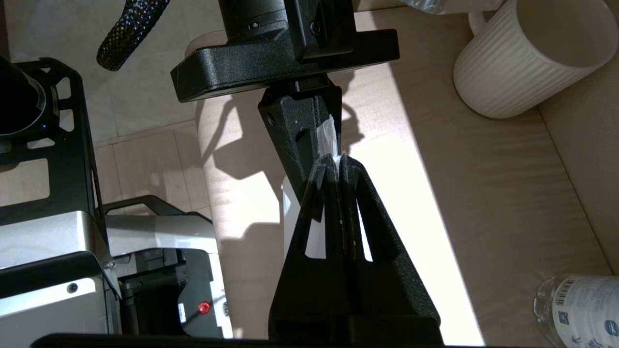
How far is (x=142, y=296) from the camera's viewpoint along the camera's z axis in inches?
30.13

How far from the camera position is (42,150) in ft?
1.36

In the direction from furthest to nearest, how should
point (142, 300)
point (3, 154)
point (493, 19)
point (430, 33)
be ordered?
point (142, 300) → point (3, 154) → point (430, 33) → point (493, 19)

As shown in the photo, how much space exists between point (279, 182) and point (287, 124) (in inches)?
5.06

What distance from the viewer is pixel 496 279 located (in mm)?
286

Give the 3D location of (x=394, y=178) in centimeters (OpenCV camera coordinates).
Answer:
(8.1, 0.5, 30.3)

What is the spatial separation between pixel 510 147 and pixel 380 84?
0.503ft

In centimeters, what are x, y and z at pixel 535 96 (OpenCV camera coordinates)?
(20.2, -6.8, 27.7)

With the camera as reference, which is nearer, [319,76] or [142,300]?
[319,76]

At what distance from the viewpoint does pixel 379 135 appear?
313mm

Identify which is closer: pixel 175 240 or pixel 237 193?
pixel 237 193

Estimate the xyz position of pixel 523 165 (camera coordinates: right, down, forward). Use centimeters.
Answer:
(22.2, -0.8, 32.1)

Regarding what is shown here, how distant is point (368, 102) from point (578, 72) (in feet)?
0.56

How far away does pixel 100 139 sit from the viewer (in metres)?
1.12

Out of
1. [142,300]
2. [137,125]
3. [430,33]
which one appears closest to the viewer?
[430,33]

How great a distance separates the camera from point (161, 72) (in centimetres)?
121.0

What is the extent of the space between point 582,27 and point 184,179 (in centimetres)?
107.2

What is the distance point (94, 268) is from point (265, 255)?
0.908 feet

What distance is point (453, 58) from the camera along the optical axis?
1.130ft

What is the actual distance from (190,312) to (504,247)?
0.70 metres

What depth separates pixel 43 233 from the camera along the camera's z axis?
1.241 feet

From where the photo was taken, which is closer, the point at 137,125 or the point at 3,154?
the point at 3,154

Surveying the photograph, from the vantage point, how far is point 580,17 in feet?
0.88
